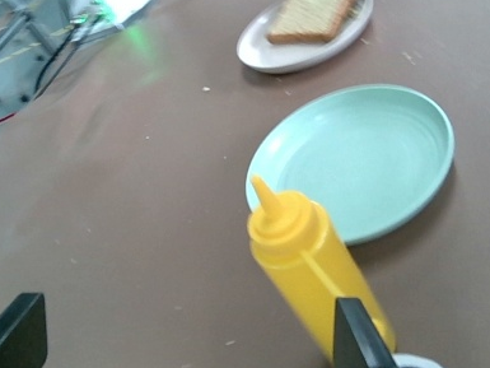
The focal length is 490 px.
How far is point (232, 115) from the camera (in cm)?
64.9
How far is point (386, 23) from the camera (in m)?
0.637
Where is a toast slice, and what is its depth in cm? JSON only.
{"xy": [313, 12], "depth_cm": 69.3}
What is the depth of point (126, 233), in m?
0.569
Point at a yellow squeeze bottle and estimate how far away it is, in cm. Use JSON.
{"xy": [295, 246], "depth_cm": 25.0}
